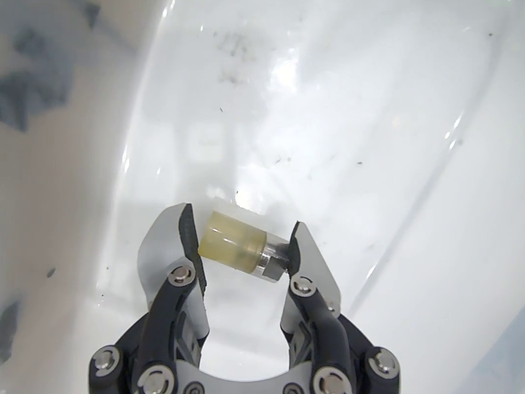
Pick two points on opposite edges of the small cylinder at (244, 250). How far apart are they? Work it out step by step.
Real size ≈ 2.5 cm
Edges: (237, 269), (254, 227)
Size in the image = √((254 - 237)² + (269 - 227)²) = 45 px
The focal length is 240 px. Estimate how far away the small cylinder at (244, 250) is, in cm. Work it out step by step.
Distance = focal length · real size / size in the image = 240 · 2.5 / 45 = 13.3 cm
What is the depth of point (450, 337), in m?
0.182
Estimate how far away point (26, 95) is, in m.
0.063
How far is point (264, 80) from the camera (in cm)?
11.9
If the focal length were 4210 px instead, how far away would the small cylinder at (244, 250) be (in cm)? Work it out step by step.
Distance = focal length · real size / size in the image = 4210 · 2.5 / 45 = 233.9 cm
